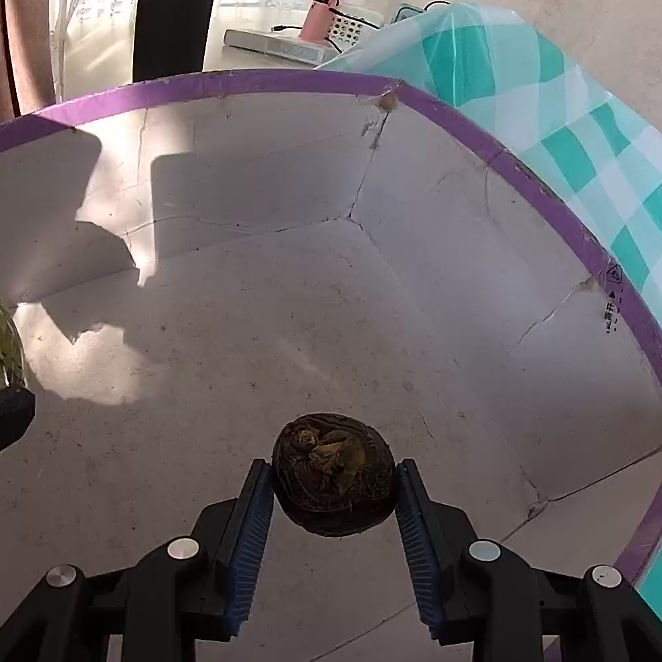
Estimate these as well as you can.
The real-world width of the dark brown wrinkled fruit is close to 3.4 centimetres.
